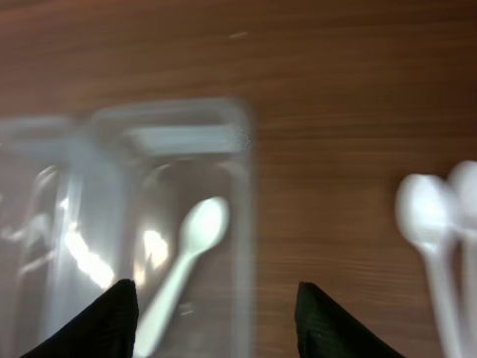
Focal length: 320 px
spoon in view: yes
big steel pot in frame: no
